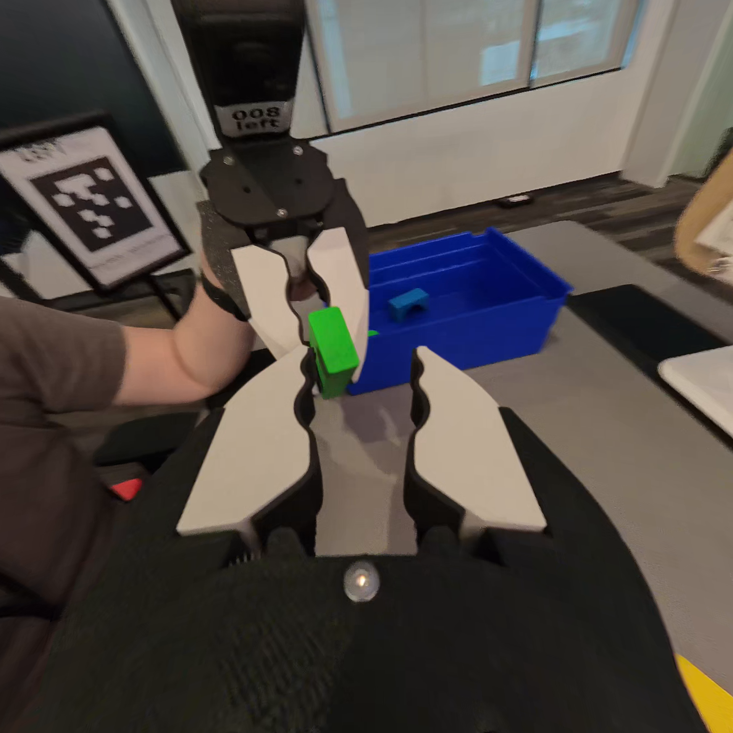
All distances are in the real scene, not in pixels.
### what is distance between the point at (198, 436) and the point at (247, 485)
Straight line: 24 mm.

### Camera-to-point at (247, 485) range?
70 mm.

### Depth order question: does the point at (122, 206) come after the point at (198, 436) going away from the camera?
yes

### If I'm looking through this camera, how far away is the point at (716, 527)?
The depth is 249 mm.

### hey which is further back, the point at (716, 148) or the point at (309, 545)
The point at (716, 148) is further away.

